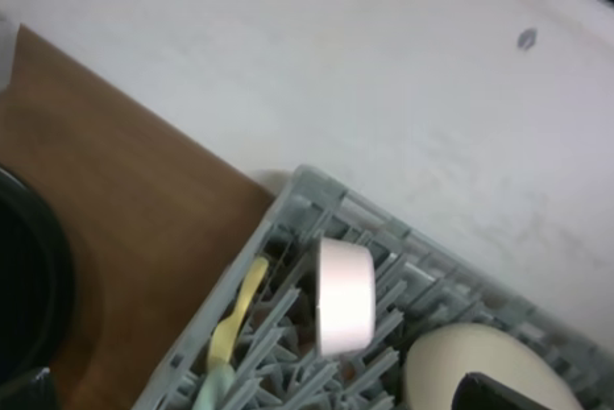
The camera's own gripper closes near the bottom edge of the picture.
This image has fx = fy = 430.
Q1. the yellow utensil at (225,334) less than 590 millimeters from the end effector fingertips
A1. Yes

